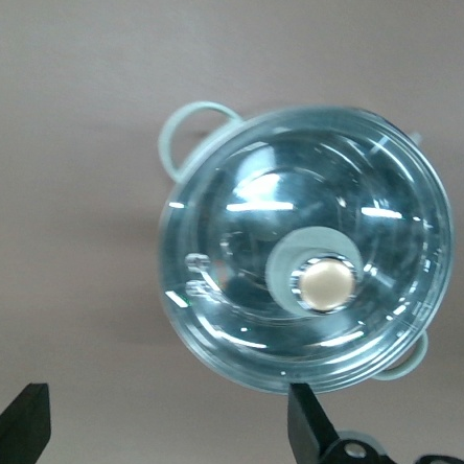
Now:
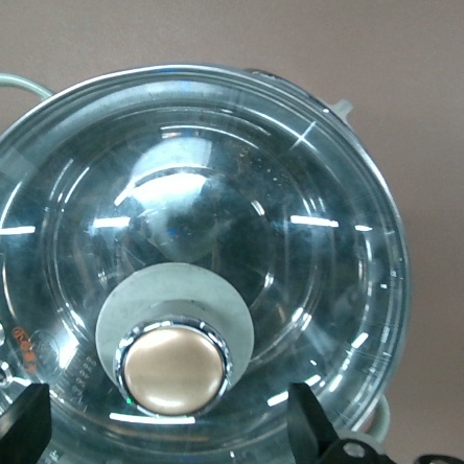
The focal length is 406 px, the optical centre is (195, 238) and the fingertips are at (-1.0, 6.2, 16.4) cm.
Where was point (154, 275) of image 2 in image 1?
[306, 232]
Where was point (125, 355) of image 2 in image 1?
[301, 274]
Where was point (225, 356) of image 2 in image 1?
[357, 277]
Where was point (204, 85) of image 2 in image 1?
[336, 120]
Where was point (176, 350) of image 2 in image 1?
[330, 273]
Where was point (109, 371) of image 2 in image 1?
[280, 289]
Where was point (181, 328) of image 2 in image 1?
[333, 261]
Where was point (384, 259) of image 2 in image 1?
[436, 239]
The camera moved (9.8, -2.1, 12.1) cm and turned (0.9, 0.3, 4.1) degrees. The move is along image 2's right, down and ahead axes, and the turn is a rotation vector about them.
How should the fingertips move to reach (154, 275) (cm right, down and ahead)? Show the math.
Same point in image 1: (306, 232)
Lens distortion: small
Corrected for the turn = (306, 232) rotated by (-0.9, -0.3, -4.1) degrees = (303, 231)
Shift in x = 303 - 154 = 149 px
Pixels from centre = 303 - 195 = 108 px
Depth = (focal length * move right - pixels from centre * move ahead) / shift = (406 * 9.8 - 108 * 12.1) / 149 = (3978.8 - 1306.8) / 149 = 2672 / 149 = 17.9 cm
Right of the camera = (x - centre x) * depth / focal length = (154 - 195) * 17.9 / 406 = -1.8 cm
Down from the camera = (y - centre y) * depth / focal length = (275 - 238) * 17.9 / 406 = 1.6 cm
Offset = (right, down, depth) - fingertips = (-1.8, 1.6, 17.9) - (-1.0, 6.2, 16.4) = (-0.8, -4.6, 1.5) cm
Would closing now pinch that exact spot? no
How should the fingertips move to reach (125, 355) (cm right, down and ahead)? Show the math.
Same point in image 1: (301, 274)
Lens distortion: small
Corrected for the turn = (301, 274) rotated by (-0.9, -0.3, -4.1) degrees = (301, 273)
Shift in x = 301 - 125 = 176 px
Pixels from centre = 301 - 195 = 106 px
Depth = (focal length * move right - pixels from centre * move ahead) / shift = (406 * 9.8 - 106 * 12.1) / 176 = (3978.8 - 1282.6) / 176 = 2696.2 / 176 = 15.3 cm
Right of the camera = (x - centre x) * depth / focal length = (125 - 195) * 15.3 / 406 = -2.6 cm
Down from the camera = (y - centre y) * depth / focal length = (355 - 238) * 15.3 / 406 = 4.4 cm
Offset = (right, down, depth) - fingertips = (-2.6, 4.4, 15.3) - (-1.0, 6.2, 16.4) = (-1.6, -1.8, -1.1) cm
Would closing now pinch that exact spot? no
